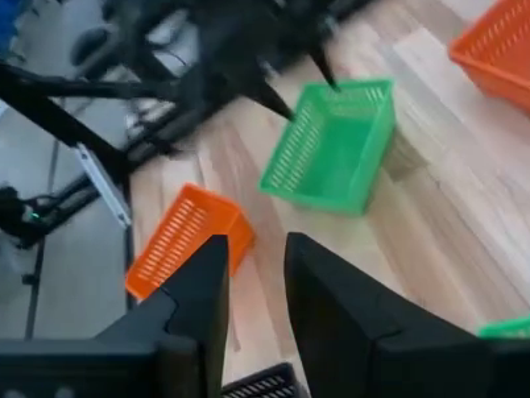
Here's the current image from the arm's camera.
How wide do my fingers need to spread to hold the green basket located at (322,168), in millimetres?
116 mm

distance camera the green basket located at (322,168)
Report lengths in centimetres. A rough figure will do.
52 cm

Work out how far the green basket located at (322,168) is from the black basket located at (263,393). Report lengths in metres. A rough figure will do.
0.26 m

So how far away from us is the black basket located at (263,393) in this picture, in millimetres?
392 mm

